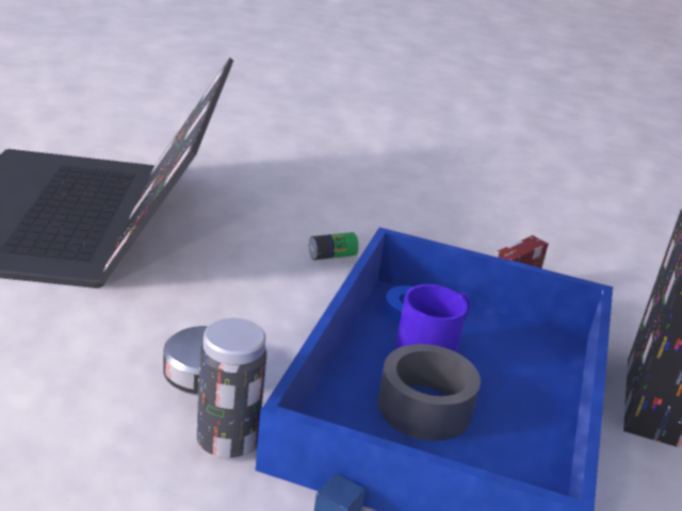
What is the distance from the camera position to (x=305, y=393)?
89.3 cm

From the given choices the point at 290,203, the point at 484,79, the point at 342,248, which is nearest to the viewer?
the point at 342,248

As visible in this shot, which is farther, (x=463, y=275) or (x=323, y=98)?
(x=323, y=98)

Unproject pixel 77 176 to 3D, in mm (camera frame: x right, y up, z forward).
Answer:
(-391, 118, 1279)

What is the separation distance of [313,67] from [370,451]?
1.281 m

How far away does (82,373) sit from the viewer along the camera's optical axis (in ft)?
2.995

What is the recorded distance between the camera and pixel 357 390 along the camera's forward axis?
0.938m

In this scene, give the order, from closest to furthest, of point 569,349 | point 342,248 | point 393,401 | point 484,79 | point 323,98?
1. point 393,401
2. point 569,349
3. point 342,248
4. point 323,98
5. point 484,79

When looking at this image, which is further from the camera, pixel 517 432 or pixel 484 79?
pixel 484 79

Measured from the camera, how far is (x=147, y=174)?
1.316 metres

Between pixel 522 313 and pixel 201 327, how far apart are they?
41.2 cm

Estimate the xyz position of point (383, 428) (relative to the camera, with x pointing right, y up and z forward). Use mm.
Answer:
(43, -178, 889)

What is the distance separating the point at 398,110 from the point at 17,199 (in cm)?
80.2

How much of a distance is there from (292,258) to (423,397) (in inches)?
14.55

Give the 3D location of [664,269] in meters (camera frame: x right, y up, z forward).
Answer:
(0.357, -0.016, 0.953)

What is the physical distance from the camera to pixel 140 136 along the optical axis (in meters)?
1.463

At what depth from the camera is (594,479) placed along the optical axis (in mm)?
755

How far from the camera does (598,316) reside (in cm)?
101.9

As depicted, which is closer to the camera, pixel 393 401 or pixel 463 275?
pixel 393 401

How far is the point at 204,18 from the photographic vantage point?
6.991ft

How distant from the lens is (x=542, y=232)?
1330 millimetres

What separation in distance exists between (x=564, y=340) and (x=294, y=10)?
150.3 cm

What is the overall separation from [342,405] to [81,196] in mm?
543
